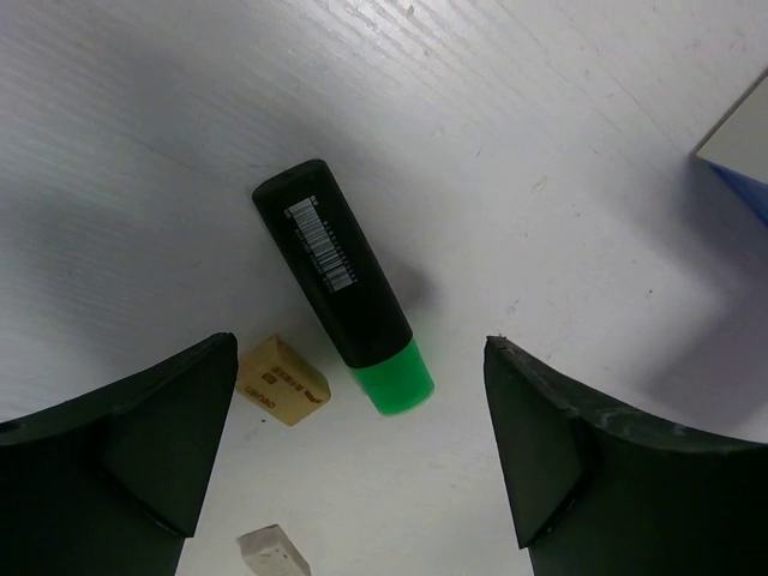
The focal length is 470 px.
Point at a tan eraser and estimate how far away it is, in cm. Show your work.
Pixel: (282, 382)
Opposite edges: (246, 353), (314, 412)
Size in pixels = √((314 − 246)² + (412 − 353)²) = 90 px
True size ≈ 3.5 cm
Depth = focal length × true size ÷ size in pixels = 470 × 3.5 ÷ 90 = 18.3 cm
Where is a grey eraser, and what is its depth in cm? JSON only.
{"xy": [274, 551], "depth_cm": 23.4}
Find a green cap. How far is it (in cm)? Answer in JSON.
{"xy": [396, 382], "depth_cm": 17.9}
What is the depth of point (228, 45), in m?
0.12
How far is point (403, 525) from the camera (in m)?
0.27
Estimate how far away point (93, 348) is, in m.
0.16
